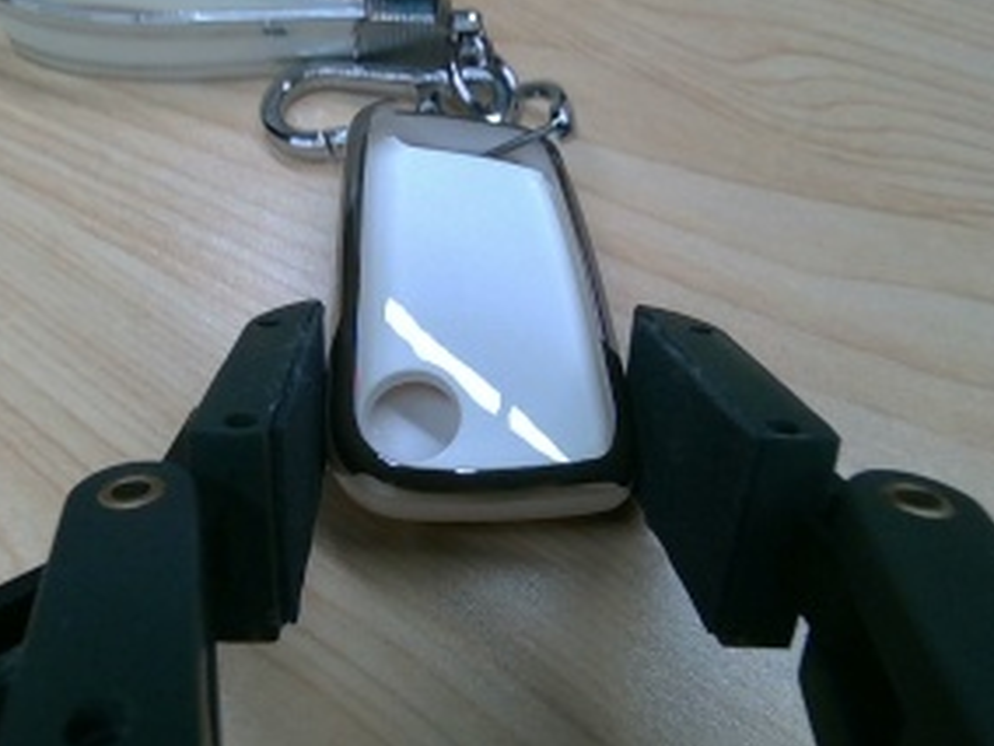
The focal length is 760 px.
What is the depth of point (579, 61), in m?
0.154
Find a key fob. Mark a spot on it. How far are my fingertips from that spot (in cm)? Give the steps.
Where the fingertips would meet: at (475, 383), depth ≈ 11.2 cm
Key fob: at (481, 429), depth ≈ 8.6 cm
Forward = object depth − fingertip depth = 8.6 − 11.2 = -2.6 cm
Right of the fingertips ≈ -0.1 cm
Down from the fingertips ≈ 0.4 cm
Total distance = √(forward² + right² + down²) = √((-2.6)² + (-0.1)² + 0.4²) = 2.6 cm
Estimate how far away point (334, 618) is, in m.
0.103
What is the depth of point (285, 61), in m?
0.145
